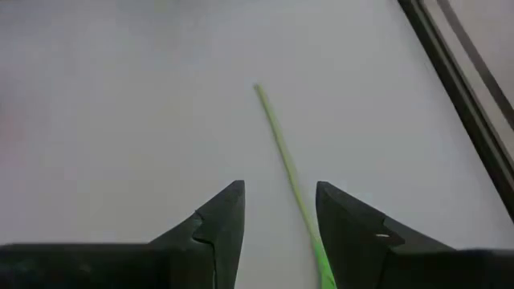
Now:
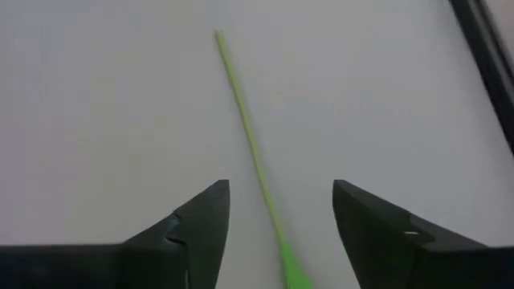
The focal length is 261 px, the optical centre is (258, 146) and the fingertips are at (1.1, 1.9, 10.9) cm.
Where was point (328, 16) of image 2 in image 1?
[338, 68]
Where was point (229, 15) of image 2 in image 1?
[264, 71]
